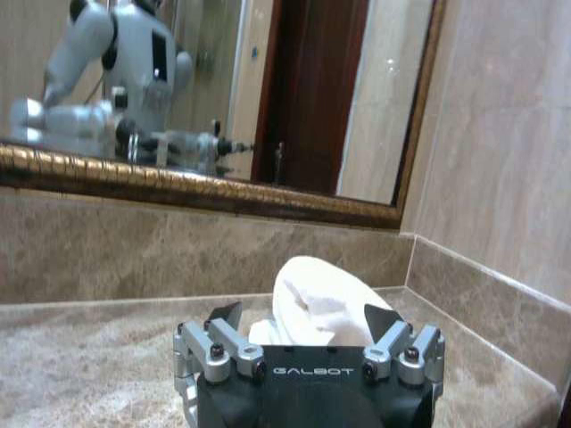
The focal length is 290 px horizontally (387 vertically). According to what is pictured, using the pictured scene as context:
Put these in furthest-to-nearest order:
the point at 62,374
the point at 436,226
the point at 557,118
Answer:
the point at 436,226 > the point at 557,118 > the point at 62,374

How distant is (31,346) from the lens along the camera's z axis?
1.057ft

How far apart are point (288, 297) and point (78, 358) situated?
25.0 cm

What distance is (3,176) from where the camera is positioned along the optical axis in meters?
0.344

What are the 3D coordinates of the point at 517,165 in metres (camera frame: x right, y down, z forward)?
(0.491, -0.084, 0.623)

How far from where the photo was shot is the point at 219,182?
48.7cm

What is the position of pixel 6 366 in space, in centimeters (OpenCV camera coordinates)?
(-28.9, 11.4, 29.5)

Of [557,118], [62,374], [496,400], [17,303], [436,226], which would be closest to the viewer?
[62,374]

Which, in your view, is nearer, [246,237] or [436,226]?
[246,237]

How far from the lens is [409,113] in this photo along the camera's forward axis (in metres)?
0.726

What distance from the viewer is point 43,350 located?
1.048 ft

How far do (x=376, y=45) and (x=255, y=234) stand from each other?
0.702 m

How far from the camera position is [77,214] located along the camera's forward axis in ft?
1.265

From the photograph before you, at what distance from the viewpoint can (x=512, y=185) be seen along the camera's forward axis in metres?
0.628

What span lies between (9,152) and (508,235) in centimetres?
86.0

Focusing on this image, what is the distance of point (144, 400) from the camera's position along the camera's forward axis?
0.974ft

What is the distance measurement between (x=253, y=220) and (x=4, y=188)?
0.334 m

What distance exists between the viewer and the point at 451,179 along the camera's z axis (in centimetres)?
73.7

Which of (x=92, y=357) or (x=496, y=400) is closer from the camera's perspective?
(x=92, y=357)

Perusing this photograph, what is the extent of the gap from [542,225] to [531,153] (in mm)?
114

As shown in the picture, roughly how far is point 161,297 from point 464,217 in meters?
0.681

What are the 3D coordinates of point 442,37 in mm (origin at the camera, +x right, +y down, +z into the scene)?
(400, -357, 763)

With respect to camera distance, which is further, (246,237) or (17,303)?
(246,237)
